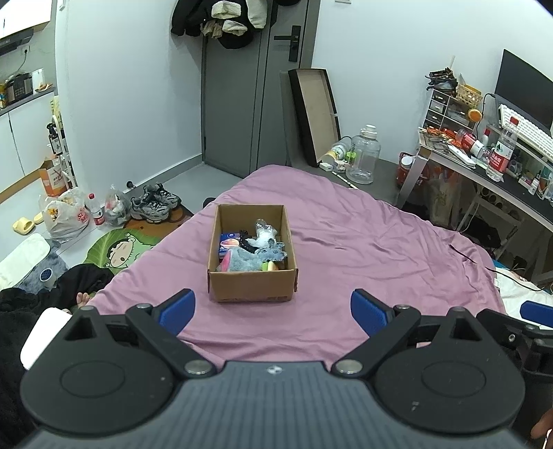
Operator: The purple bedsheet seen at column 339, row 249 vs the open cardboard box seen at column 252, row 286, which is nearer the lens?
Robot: The open cardboard box.
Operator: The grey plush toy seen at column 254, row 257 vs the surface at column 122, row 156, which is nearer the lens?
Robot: The grey plush toy seen at column 254, row 257.
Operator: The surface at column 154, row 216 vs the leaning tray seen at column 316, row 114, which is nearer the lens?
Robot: The leaning tray seen at column 316, row 114.
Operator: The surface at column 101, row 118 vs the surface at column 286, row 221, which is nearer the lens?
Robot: The surface at column 286, row 221.
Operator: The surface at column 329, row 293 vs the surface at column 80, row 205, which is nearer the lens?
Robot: The surface at column 329, row 293.
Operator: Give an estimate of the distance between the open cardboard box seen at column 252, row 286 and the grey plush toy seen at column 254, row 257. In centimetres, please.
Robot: 7.3 cm.
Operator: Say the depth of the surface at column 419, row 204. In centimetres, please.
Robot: 116.2 cm.
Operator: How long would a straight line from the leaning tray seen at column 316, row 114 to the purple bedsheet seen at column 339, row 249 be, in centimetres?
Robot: 70.9 cm.
